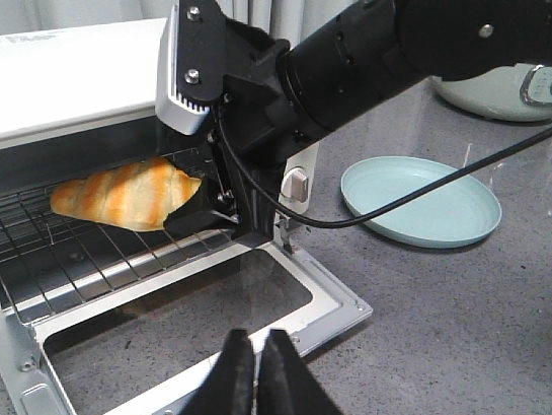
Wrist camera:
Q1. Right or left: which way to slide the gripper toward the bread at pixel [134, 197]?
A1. Left.

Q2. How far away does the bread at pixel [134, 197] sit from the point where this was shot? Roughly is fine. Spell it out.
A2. Forty-two centimetres.

